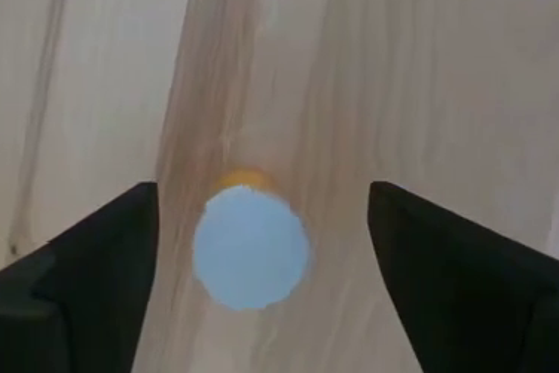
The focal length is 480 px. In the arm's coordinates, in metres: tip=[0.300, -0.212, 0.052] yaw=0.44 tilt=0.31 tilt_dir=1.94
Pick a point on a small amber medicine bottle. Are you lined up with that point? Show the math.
Small amber medicine bottle: at (250, 244)
Where the gripper would land: (267, 205)
Gap right in the image ≈ -0.004 m
Gap up in the image ≈ -0.008 m
Image right, in the arm's axes = (cos(yaw), sin(yaw)) = (cos(0.44), sin(0.44)) = (0.905, 0.426)
Image up, in the arm's axes = (-sin(yaw), cos(yaw)) = (-0.426, 0.905)
Move = gap right × image right + gap up × image up = -0.004 × (0.905, 0.426) + (-0.008) × (-0.426, 0.905) = (0.000, -0.009) m
New position = tip + move = (0.300, -0.212) + (0.000, -0.009) = (0.300, -0.221) m
Length of the move = √(0.000² + (-0.009)²) = 0.009 m
Lined up (within 0.02 m)? 0.009 < 0.02, so yes
